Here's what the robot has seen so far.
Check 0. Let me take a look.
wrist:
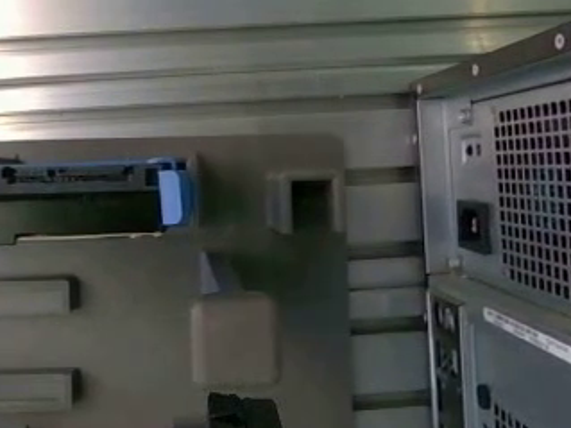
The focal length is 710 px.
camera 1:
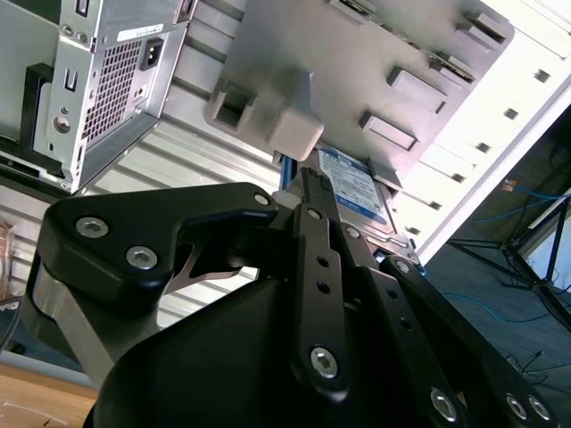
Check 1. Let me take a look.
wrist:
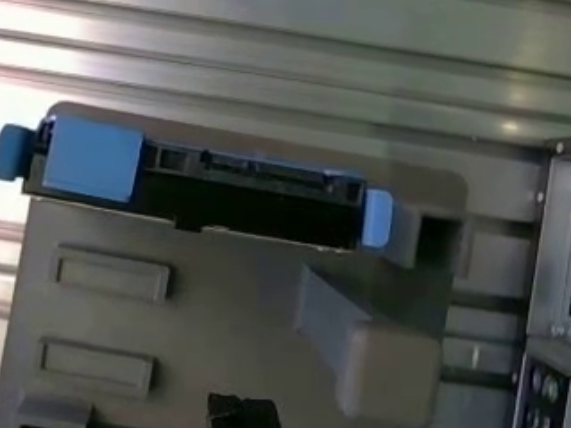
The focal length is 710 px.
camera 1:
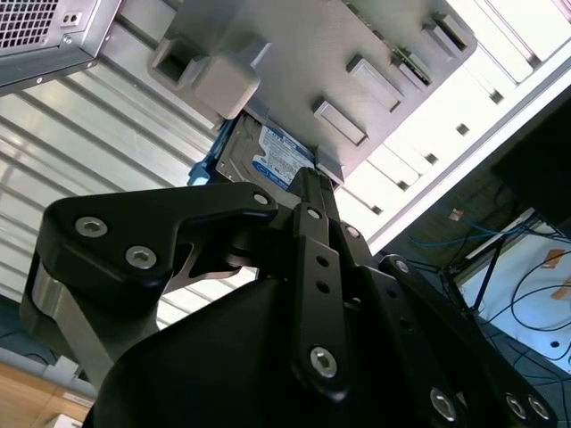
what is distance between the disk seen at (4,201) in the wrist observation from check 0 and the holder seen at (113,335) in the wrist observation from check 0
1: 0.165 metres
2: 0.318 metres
1
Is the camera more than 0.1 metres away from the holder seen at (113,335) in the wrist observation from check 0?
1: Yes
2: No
1
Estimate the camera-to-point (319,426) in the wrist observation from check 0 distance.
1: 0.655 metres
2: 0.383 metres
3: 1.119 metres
2
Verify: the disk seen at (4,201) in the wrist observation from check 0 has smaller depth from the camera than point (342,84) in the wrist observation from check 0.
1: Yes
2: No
1
